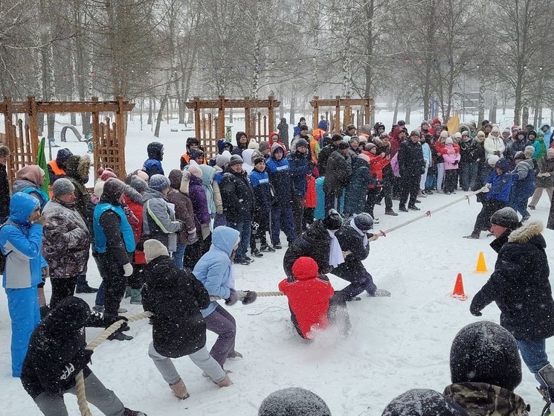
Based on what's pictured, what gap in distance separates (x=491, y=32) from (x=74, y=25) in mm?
20248

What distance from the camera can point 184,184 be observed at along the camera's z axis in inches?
299

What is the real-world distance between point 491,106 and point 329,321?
163ft

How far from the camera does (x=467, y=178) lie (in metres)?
14.8

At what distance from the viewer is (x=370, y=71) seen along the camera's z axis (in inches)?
950

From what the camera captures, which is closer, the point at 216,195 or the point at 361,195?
the point at 216,195

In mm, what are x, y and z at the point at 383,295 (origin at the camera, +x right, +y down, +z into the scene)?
(1410, 1164, 7118)

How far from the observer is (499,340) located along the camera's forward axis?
8.90 feet

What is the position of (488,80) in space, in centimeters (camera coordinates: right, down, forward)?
(1098, -662, 2780)

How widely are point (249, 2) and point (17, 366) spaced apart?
2702 cm

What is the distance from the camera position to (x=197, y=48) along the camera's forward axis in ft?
118

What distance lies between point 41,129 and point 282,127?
16.5 meters

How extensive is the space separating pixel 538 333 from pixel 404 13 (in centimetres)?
2580

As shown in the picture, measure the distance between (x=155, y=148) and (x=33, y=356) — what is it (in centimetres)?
575

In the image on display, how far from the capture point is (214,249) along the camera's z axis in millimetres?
5230

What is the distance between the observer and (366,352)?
5.61 metres

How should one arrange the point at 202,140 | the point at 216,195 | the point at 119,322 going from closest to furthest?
1. the point at 119,322
2. the point at 216,195
3. the point at 202,140

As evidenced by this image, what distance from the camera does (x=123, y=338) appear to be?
599 centimetres

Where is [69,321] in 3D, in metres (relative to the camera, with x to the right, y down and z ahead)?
(-1.47, 0.80, 3.79)

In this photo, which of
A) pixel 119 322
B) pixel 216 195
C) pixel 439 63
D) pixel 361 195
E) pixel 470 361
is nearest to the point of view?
pixel 470 361

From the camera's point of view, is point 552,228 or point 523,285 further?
point 552,228

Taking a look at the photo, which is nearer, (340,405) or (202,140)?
(340,405)

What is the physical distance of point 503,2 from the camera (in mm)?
24726
